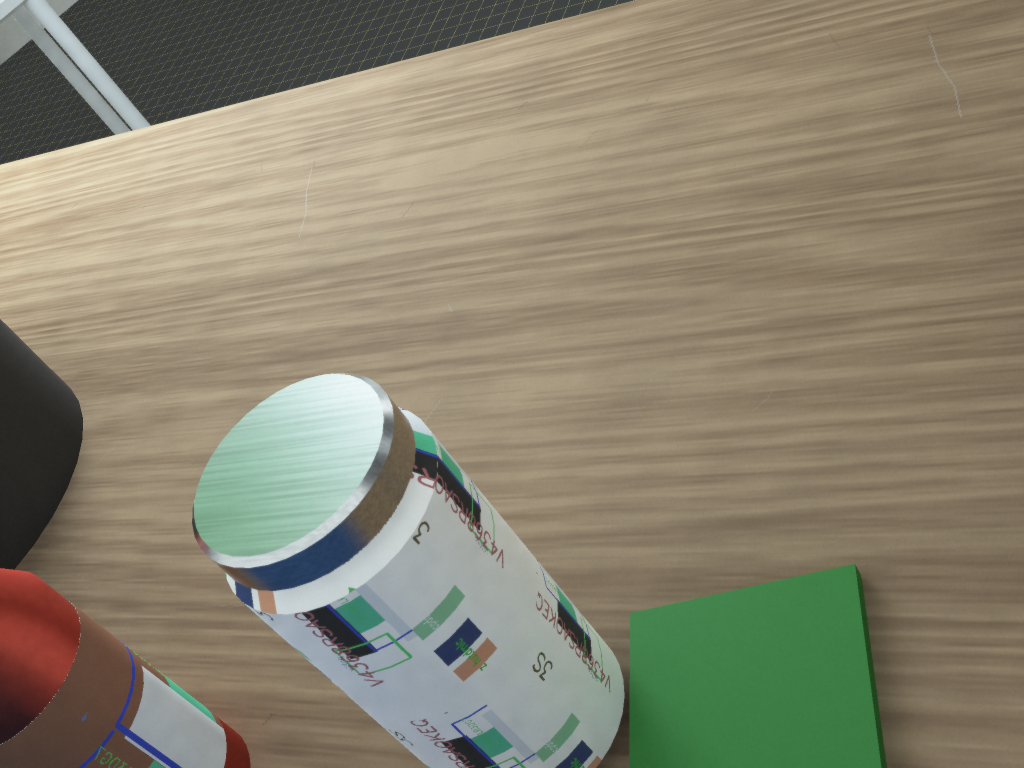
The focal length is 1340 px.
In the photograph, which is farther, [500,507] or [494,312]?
[494,312]

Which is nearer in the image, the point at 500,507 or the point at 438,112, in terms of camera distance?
the point at 500,507

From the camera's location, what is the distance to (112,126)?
259.6cm

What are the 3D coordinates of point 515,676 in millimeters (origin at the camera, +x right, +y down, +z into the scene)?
(1, 83, 382)

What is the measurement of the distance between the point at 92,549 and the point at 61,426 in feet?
0.276

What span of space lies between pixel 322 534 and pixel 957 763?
7.40 inches

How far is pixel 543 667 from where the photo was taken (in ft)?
1.280

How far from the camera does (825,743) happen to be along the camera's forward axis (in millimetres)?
386

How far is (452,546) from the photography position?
35.5cm

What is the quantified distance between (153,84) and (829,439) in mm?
2532

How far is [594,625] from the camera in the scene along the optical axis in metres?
0.462

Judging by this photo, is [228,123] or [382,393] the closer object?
[382,393]

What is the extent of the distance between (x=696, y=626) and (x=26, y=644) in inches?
8.28

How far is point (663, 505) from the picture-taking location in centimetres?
48.2

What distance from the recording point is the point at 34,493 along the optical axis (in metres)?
0.654

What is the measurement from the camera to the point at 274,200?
0.764 meters

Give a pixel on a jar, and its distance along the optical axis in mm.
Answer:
[404, 582], 345 mm

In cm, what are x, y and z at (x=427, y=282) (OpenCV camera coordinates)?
(-4.0, -4.8, 64.0)
